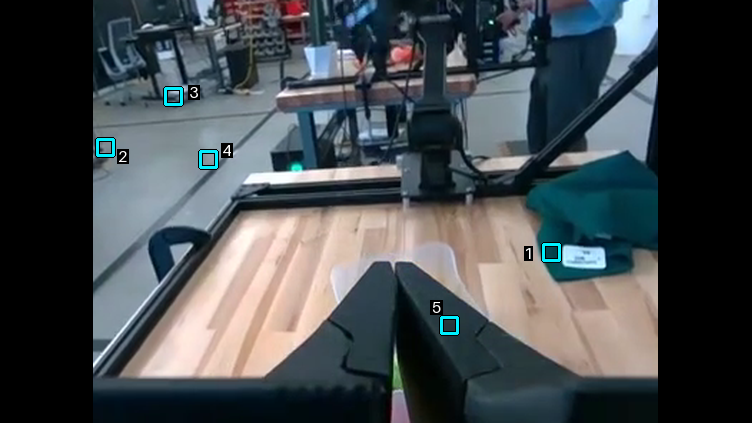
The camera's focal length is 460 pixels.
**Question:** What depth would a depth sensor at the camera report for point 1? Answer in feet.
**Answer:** Roughly 2.0 feet

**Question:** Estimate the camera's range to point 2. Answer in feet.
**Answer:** Roughly 14.1 feet

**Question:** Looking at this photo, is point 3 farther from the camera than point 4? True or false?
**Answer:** True

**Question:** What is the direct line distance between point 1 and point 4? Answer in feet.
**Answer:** Roughly 11.6 feet

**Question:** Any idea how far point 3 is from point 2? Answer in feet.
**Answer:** Roughly 4.1 feet

